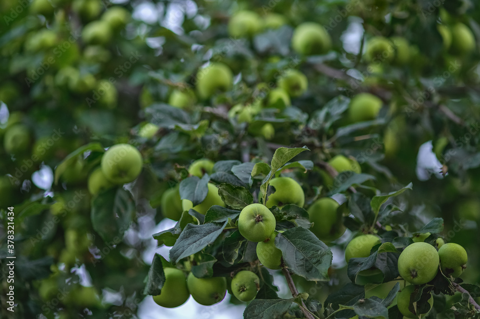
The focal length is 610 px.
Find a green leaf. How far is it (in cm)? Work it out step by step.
Location: (194, 240)
Opposite edges: (169, 255), (226, 221)
Size in pixels = sqrt((226 - 169)^2 + (255 - 221)^2) = 66 px
Actual size: about 7.0 cm
Depth = focal length * actual size / size in pixels = 610 * 7.0 / 66 = 64.7 cm
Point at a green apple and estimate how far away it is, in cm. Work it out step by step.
Location: (206, 202)
Opposite edges: (183, 210), (219, 195)
Size in pixels = sqrt((219 - 183)^2 + (210 - 195)^2) = 39 px
Actual size: about 4.8 cm
Depth = focal length * actual size / size in pixels = 610 * 4.8 / 39 = 75.1 cm
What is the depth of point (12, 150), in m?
1.116
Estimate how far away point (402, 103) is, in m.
1.063
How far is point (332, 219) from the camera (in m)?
0.788
